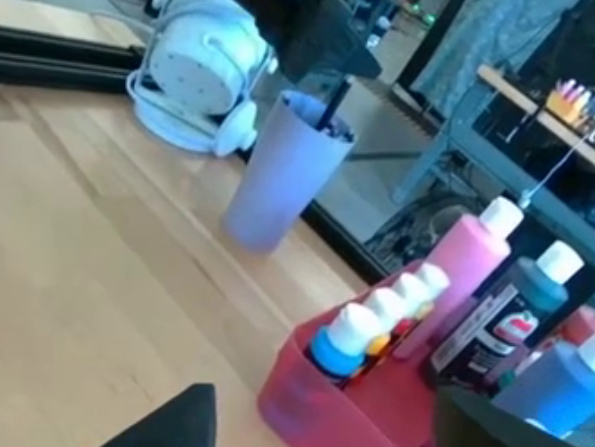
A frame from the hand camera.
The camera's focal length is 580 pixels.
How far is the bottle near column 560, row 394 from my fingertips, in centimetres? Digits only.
31.5
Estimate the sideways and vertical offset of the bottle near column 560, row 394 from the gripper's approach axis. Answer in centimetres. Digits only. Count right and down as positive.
[17.0, 12.4]
